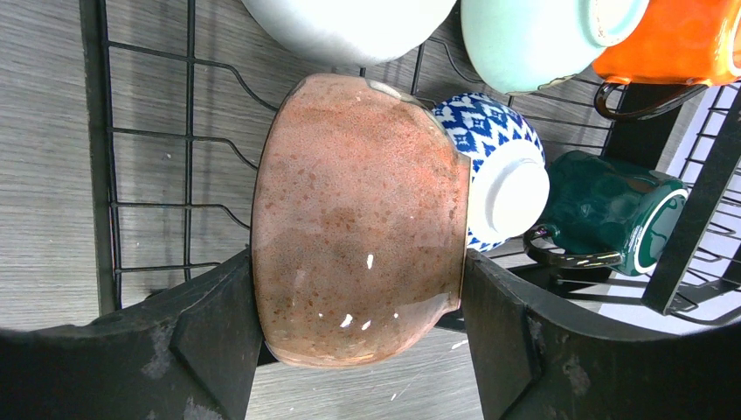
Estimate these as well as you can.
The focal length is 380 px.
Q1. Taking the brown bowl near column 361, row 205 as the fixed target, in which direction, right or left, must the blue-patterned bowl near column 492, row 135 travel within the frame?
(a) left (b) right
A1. a

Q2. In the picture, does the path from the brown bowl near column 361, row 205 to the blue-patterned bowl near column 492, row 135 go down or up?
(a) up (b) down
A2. a

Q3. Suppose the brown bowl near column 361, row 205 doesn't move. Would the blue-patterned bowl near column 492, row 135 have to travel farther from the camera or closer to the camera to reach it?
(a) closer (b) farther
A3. a

